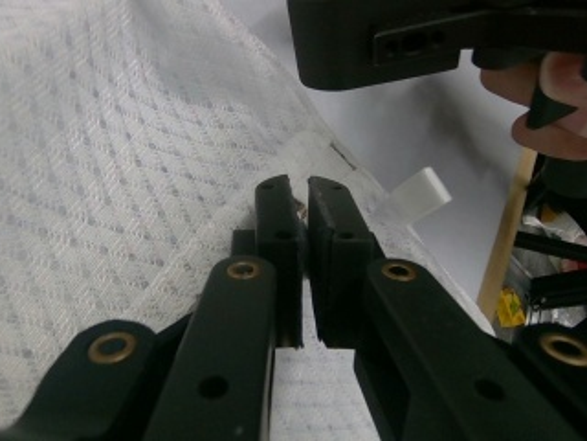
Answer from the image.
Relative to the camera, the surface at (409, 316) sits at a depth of 6.4 cm.
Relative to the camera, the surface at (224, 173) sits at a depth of 12.0 cm.
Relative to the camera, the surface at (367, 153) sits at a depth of 16.3 cm.
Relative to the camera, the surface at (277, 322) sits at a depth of 8.6 cm.
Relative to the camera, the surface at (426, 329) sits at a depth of 6.1 cm.
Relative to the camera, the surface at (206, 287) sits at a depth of 7.0 cm.
